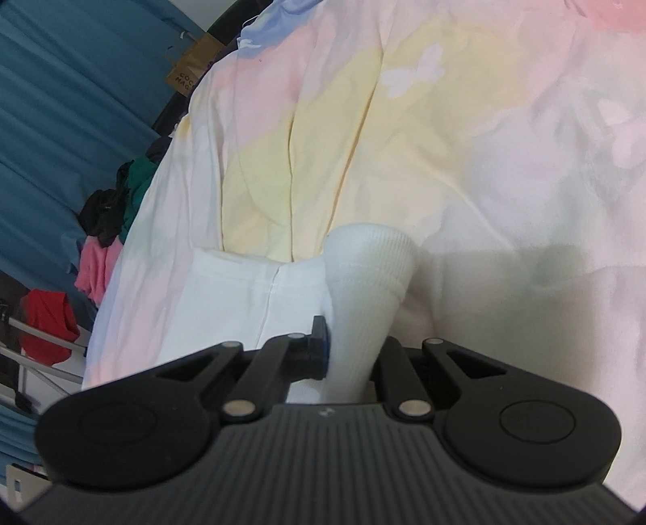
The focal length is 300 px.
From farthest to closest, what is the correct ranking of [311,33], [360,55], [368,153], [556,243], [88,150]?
1. [88,150]
2. [311,33]
3. [360,55]
4. [368,153]
5. [556,243]

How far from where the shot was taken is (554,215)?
11.1 centimetres

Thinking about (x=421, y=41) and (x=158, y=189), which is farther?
(x=158, y=189)

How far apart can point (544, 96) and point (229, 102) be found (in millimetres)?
361

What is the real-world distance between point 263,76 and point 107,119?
1.303 meters

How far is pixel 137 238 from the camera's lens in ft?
1.216

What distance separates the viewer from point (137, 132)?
1.184m

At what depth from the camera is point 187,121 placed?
438 millimetres

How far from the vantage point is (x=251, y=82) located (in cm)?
34.4

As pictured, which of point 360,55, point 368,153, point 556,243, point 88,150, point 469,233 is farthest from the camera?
point 88,150

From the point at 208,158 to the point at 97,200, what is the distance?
1104mm

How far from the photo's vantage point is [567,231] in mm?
105

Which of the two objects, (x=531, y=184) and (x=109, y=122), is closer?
(x=531, y=184)

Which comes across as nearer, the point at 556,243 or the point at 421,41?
the point at 556,243

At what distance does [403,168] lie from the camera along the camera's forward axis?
0.577ft

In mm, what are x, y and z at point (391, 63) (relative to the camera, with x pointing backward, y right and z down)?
(-215, 55, -163)

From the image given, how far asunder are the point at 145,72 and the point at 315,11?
51.63 inches

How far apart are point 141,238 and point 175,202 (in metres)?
0.091

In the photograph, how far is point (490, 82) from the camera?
0.154 m

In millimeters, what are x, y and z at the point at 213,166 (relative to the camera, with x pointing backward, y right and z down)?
(-300, -124, -95)

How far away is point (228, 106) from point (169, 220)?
0.168m

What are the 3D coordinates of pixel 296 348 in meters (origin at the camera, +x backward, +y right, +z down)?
(-0.093, -0.010, 0.030)

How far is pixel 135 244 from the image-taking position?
1.206ft
